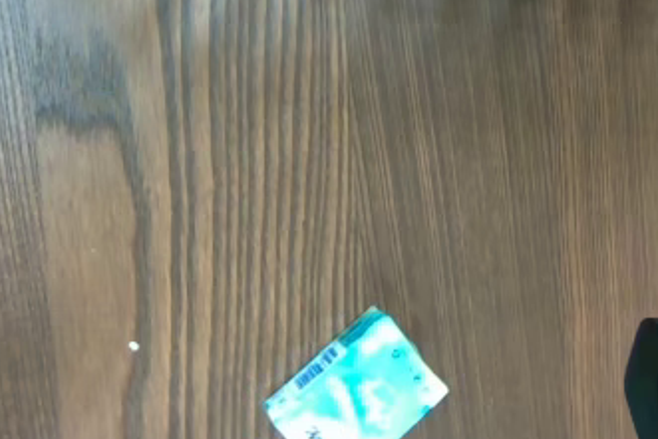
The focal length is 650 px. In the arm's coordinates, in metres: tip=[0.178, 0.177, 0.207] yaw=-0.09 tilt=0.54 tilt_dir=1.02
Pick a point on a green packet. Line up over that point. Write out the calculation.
Green packet: pixel (366, 392)
Where the gripper would land: (185, 208)
Error right in the picture ≈ 0.085 m
Error up in the picture ≈ -0.087 m
Picture right, in the arm's axes = (cos(yaw), sin(yaw)) = (cos(-0.09), sin(-0.09)) = (0.996, -0.090)
Picture up, in the arm's axes = (-sin(yaw), cos(yaw)) = (0.090, 0.996)
Move = error right × picture right + error up × picture up = 0.085 × (0.996, -0.090) + (-0.087) × (0.090, 0.996) = (0.077, -0.094) m
Goal = tip + move = (0.178, 0.177) + (0.077, -0.094) = (0.255, 0.083) m
Distance to move = √(0.077² + (-0.094)²) = 0.122 m
Lined up already (within 0.02 m)? 0.122 ≥ 0.02, so no
